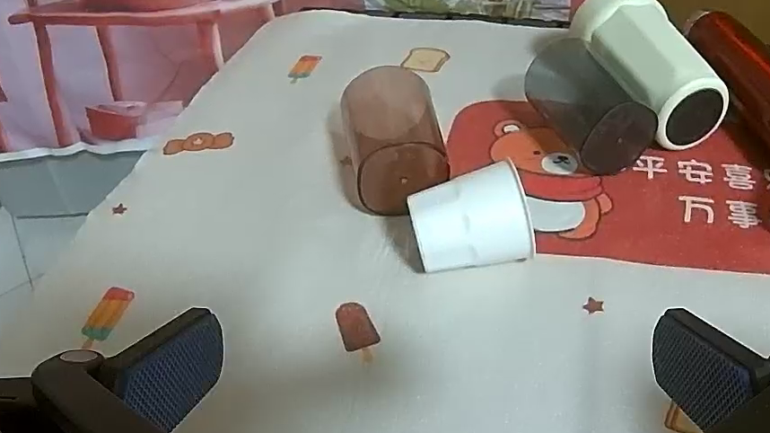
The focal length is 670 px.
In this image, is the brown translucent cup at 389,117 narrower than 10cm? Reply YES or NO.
YES
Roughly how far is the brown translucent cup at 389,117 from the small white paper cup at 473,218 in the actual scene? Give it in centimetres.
Looks like 10.2cm.
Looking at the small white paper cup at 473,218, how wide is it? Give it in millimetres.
66mm or so.
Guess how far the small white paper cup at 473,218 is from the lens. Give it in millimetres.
Close to 380mm.
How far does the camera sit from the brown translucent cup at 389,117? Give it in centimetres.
Close to 44.3cm.
